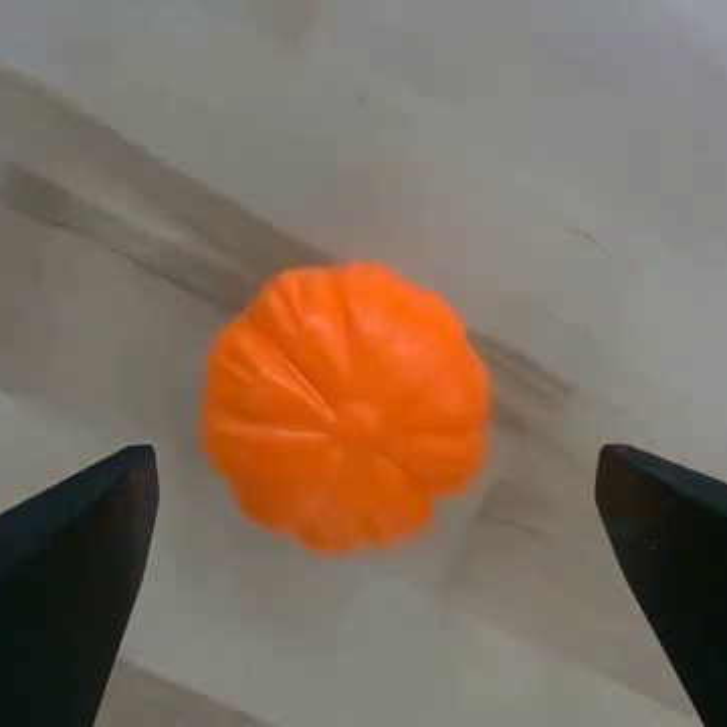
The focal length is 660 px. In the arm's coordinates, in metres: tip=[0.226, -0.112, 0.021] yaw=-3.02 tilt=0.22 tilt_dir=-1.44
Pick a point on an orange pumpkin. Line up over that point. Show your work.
Orange pumpkin: pixel (346, 404)
Where the gripper would land: (399, 473)
Gap right in the image ≈ -0.009 m
Gap up in the image ≈ 0.012 m
Image right, in the arm's axes = (cos(yaw), sin(yaw)) = (cos(-3.02), sin(-3.02)) = (-0.993, -0.121)
Image up, in the arm's axes = (-sin(yaw), cos(yaw)) = (0.121, -0.993)
Move = gap right * image right + gap up * image up = -0.009 * (-0.993, -0.121) + 0.012 * (0.121, -0.993) = (0.010, -0.011) m
Goal = tip + move = (0.226, -0.112) + (0.010, -0.011) = (0.236, -0.123) m
Length of the move = sqrt(0.010^2 + (-0.011)^2) = 0.015 m
Lined up already (within 0.02 m)? 0.015 < 0.02, so yes
